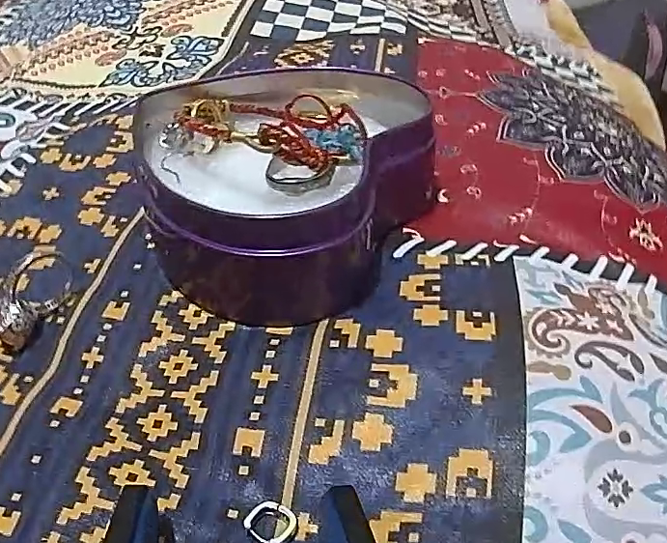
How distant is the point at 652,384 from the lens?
13.4cm

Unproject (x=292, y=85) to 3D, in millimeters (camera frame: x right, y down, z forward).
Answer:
(-13, -68, 211)

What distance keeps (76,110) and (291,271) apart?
0.573ft

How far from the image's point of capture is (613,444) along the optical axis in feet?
0.404

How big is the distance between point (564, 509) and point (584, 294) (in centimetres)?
6.7

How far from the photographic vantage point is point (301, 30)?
314mm

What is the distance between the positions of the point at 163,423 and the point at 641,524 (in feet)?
0.377

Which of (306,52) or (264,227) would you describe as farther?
(306,52)

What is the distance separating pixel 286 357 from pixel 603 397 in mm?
80

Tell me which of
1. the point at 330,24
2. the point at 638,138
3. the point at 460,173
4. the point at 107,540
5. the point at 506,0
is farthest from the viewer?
the point at 506,0

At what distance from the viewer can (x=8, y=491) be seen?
11.6cm

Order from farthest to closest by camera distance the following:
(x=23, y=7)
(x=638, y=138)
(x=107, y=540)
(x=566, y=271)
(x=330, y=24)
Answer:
(x=23, y=7)
(x=330, y=24)
(x=638, y=138)
(x=566, y=271)
(x=107, y=540)

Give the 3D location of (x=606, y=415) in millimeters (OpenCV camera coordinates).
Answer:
(66, 31, 128)

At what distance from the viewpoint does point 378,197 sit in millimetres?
174

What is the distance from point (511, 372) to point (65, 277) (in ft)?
0.437

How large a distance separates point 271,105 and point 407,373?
0.377 ft

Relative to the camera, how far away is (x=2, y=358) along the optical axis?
0.149 metres

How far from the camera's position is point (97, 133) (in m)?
0.233

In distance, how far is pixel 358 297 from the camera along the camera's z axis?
6.39 inches

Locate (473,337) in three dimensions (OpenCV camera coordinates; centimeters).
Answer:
(3.5, 1.6, 14.7)

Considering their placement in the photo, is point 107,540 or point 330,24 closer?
point 107,540

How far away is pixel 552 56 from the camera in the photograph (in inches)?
16.92

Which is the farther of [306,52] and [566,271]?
[306,52]
